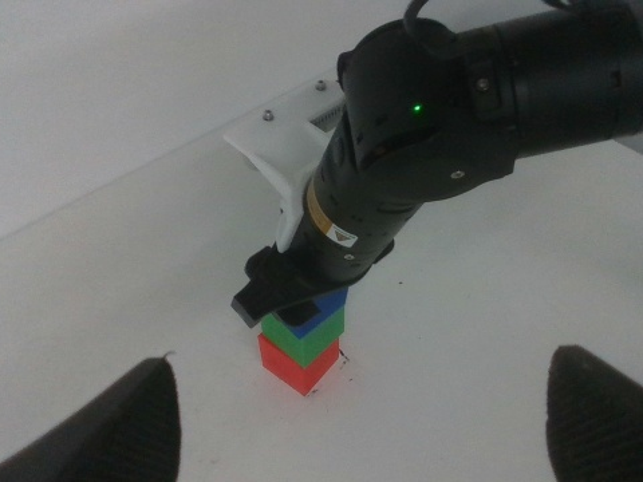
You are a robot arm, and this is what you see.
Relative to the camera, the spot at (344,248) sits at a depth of thirty-three centimetres.
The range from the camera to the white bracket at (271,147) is thirty-five centimetres.
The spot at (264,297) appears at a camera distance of thirty-eight centimetres.
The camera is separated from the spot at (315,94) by thirty-eight centimetres.
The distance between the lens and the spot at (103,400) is ten centimetres.
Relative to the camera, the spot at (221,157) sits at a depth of seventy-five centimetres.
